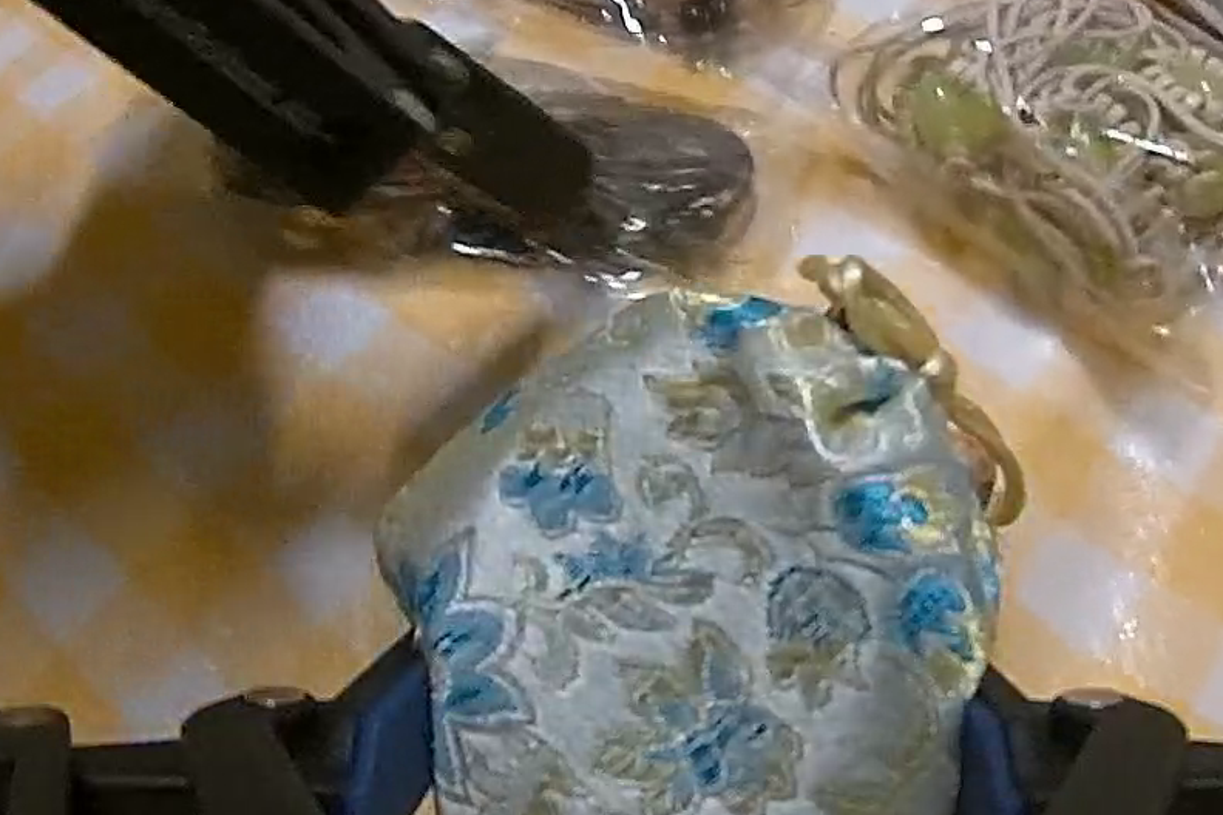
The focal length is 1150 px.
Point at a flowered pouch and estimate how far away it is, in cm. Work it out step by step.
Location: (697, 584)
Opposite edges: (431, 687), (996, 561)
Size in the image = sqrt((996 - 431)**2 + (687 - 561)**2) = 579 px
True size ~ 6.0 cm
Depth = focal length * true size / size in the image = 1150 * 6.0 / 579 = 11.9 cm
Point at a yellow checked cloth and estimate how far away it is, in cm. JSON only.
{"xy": [2, 423], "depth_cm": 21.9}
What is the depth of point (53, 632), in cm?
19.6
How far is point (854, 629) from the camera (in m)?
0.11
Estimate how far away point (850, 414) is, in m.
0.12
